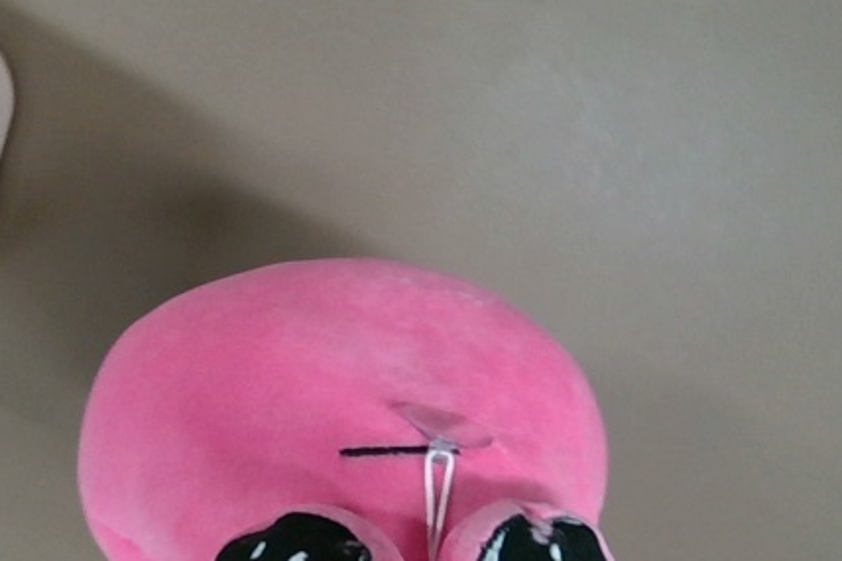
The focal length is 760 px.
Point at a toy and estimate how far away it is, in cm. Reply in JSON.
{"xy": [331, 445], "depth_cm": 21.2}
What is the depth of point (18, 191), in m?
0.518
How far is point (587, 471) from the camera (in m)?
0.222
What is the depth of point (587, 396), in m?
0.241
